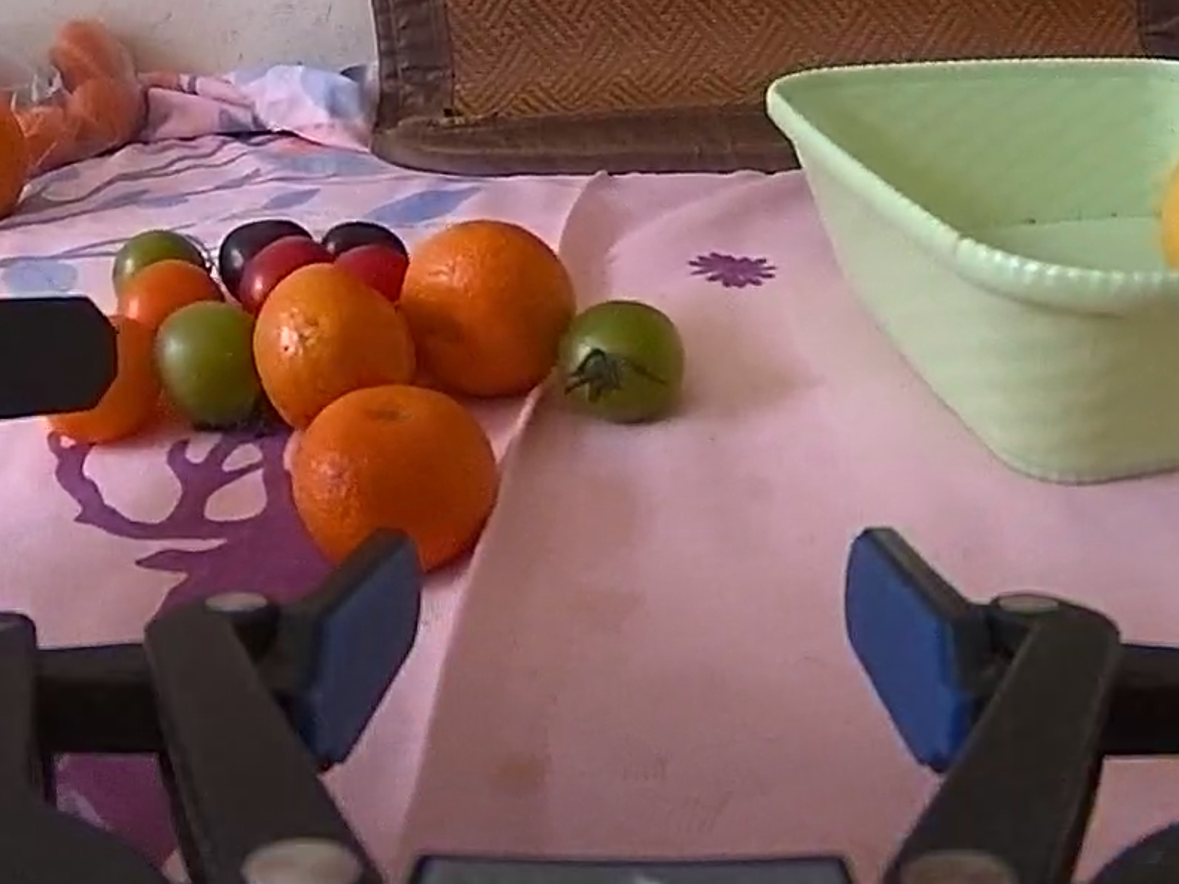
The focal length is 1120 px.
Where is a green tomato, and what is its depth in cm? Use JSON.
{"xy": [625, 364], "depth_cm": 23.7}
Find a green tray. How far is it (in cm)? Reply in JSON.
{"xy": [990, 197], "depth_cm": 33.9}
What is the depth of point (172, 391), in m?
0.24
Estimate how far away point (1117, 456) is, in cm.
21.1
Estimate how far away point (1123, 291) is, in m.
0.18
